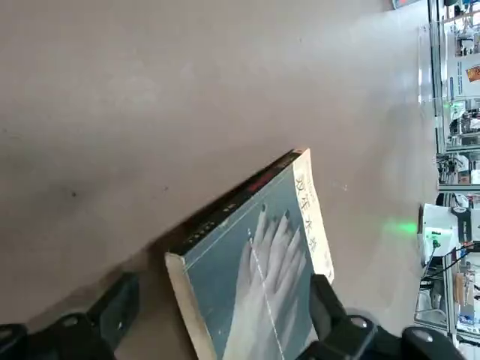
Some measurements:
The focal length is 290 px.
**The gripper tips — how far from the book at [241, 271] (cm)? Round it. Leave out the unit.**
4

